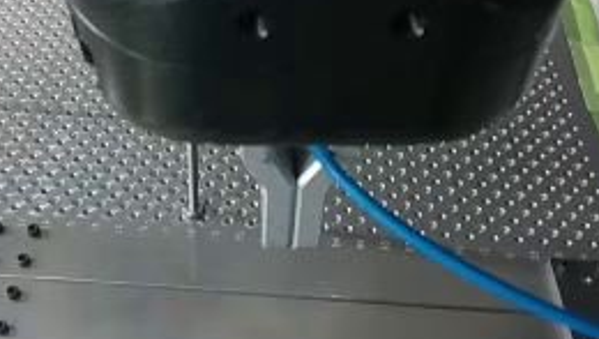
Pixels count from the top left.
- Which is farther out, the spot at pixel (26,35) or the spot at pixel (130,213)?
- the spot at pixel (26,35)
- Measure the spot at pixel (86,102) to the spot at pixel (130,213), straight line. Answer in m. Round it.
- 0.15 m
- What is the depth value of the spot at pixel (438,185), in m? Round it.
- 0.63 m
